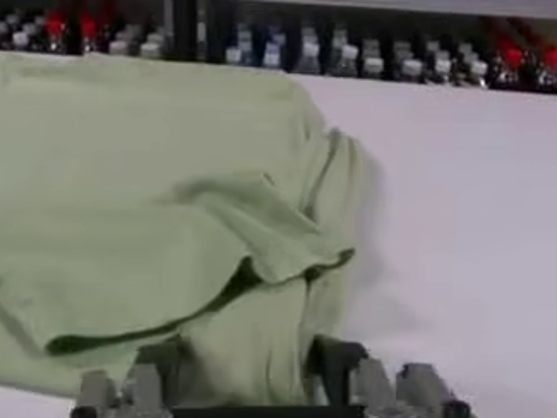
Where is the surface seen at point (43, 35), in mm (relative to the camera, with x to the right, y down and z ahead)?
(-537, -397, 1276)

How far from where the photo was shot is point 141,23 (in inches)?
54.31

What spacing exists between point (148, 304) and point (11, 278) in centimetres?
6.1

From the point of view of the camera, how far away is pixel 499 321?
25.8 cm

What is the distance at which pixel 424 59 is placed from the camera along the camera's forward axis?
131.5cm

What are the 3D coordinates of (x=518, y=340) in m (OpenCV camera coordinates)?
(0.102, 0.056, 0.248)

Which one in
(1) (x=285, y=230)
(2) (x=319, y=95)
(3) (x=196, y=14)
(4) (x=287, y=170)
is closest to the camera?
(1) (x=285, y=230)

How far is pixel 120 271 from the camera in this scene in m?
0.258

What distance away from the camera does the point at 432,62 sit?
4.165 feet

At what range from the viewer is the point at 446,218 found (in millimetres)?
326

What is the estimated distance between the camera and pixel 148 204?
294 mm

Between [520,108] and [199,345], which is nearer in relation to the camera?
[199,345]

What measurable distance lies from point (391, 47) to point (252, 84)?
3.192 feet

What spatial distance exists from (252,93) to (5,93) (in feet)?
0.622

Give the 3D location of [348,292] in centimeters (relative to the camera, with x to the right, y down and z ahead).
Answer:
(3.2, 3.9, 26.8)

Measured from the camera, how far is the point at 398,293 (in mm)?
268

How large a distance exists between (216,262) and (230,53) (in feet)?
3.436

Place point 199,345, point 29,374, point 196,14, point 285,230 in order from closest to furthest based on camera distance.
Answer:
1. point 29,374
2. point 199,345
3. point 285,230
4. point 196,14

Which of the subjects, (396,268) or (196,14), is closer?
(396,268)

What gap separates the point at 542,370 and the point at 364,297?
3.06 inches

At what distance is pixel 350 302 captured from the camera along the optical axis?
26.1 centimetres

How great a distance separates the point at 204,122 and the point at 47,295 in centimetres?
20.0

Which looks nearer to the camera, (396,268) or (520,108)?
(396,268)
